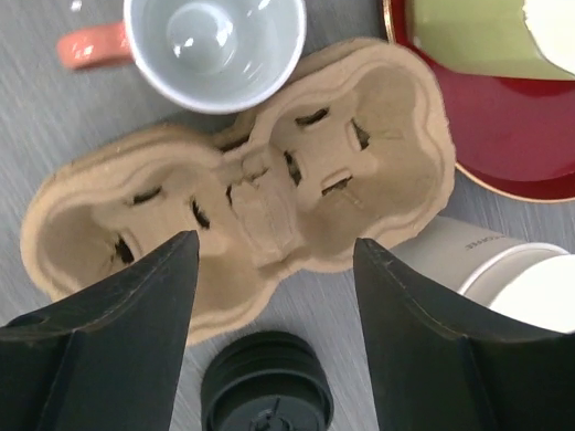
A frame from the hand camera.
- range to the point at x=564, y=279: 194 mm
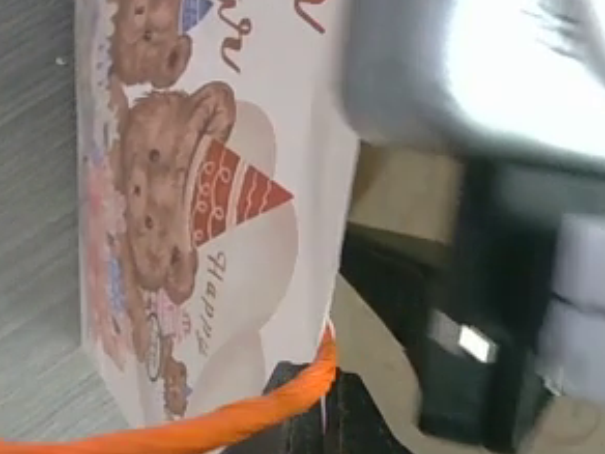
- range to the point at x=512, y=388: 122 mm
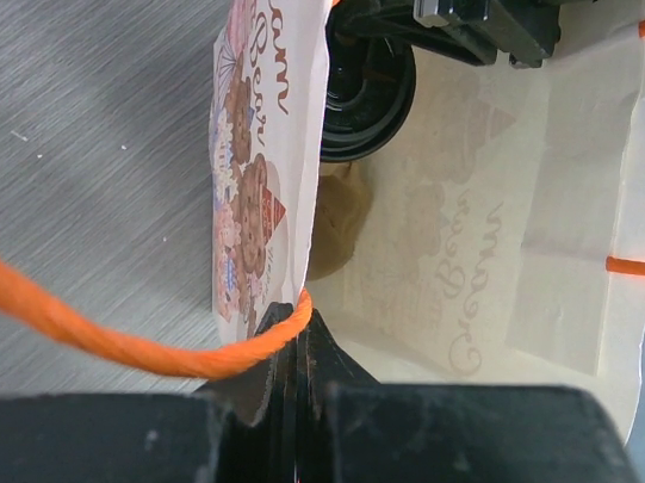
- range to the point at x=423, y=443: 32 mm
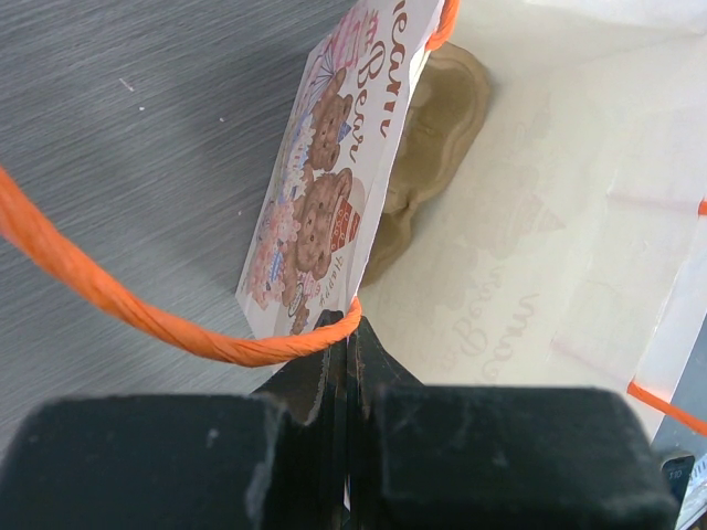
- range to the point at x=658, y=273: 166 mm
